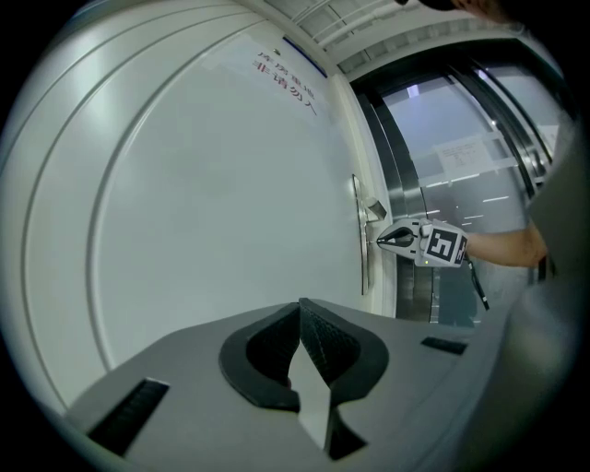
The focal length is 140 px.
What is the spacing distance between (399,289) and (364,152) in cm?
62.4

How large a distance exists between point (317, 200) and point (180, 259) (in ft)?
0.67

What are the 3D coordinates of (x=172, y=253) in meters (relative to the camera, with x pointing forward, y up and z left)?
(0.086, -0.015, 0.095)

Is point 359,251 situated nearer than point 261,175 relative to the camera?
No

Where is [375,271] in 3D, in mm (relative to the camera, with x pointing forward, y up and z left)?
(376, -114, -239)

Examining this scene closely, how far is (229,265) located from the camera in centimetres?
11.7

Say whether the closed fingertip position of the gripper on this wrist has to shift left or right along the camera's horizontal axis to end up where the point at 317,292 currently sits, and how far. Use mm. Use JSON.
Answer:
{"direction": "right", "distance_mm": 25}

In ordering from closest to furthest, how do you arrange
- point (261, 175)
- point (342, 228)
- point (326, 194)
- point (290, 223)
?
point (261, 175) → point (290, 223) → point (326, 194) → point (342, 228)

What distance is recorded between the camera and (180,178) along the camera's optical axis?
0.09 metres

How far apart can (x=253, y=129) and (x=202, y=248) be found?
157 millimetres

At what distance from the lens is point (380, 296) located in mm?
361

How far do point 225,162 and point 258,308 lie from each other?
0.15 m

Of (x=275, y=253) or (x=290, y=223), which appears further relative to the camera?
(x=290, y=223)

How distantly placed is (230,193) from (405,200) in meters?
0.85

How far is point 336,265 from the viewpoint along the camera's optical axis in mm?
247

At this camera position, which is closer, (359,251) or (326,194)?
(326,194)

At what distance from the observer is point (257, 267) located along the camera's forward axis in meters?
0.14

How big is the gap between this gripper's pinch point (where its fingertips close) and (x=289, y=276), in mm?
58

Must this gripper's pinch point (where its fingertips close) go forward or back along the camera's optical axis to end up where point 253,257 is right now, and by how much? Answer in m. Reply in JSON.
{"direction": "forward", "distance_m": 0.026}

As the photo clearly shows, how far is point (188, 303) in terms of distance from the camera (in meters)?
0.09

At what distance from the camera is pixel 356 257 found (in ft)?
1.03

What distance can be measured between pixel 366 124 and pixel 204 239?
2.502 feet

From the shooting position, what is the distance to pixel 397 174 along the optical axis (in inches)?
25.44

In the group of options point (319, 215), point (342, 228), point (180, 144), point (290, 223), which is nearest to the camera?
point (180, 144)

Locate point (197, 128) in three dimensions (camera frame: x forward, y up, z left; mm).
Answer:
(103, 107, 100)

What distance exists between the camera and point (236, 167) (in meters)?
0.13

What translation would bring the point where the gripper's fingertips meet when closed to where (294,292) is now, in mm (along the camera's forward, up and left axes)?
(58, -21, 10)
